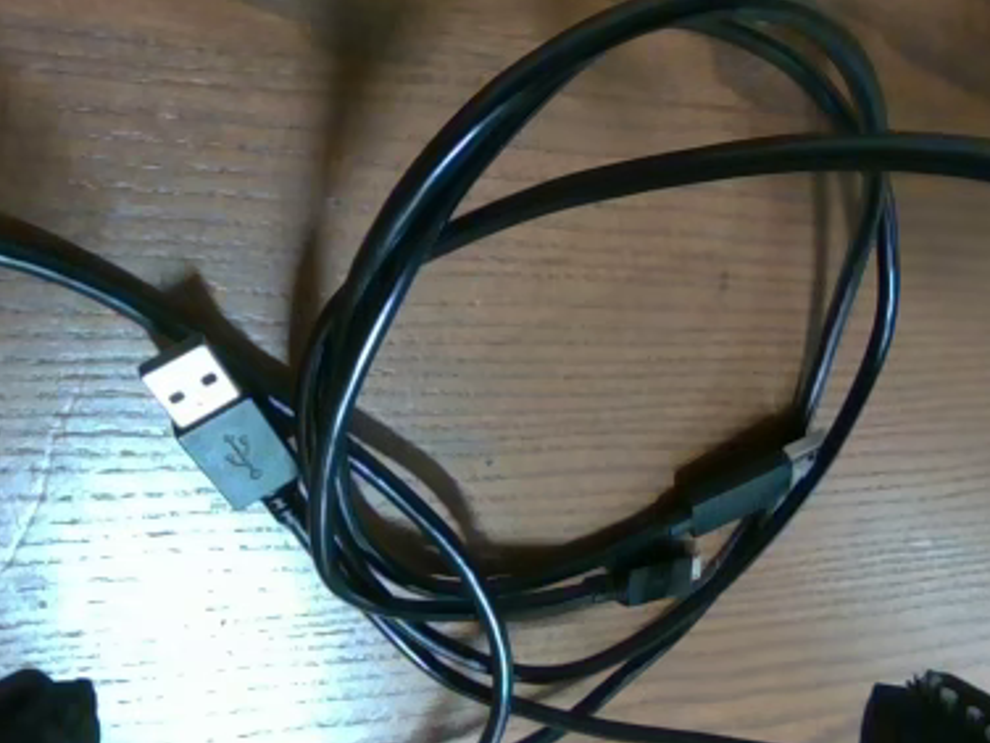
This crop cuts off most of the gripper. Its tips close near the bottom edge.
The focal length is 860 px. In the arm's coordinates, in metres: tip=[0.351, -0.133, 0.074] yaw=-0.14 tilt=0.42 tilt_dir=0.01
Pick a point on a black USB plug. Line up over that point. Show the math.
Black USB plug: pixel (225, 433)
Where the gripper would land: (334, 488)
Offset right in the picture ~ -0.015 m
Offset up in the picture ~ 0.008 m
Picture right, in the arm's axes = (cos(yaw), sin(yaw)) = (cos(-0.14), sin(-0.14)) = (0.990, -0.140)
Picture up, in the arm's axes = (-sin(yaw), cos(yaw)) = (0.140, 0.990)
Move = offset right * picture right + offset up * picture up = -0.015 * (0.990, -0.140) + 0.008 * (0.140, 0.990) = (-0.014, 0.010) m
Target = tip + move = (0.351, -0.133) + (-0.014, 0.010) = (0.337, -0.123) m
Length of the move = sqrt((-0.014)**2 + 0.010**2) = 0.017 m
Already lined up (within 0.02 m)? 0.017 < 0.02, so yes
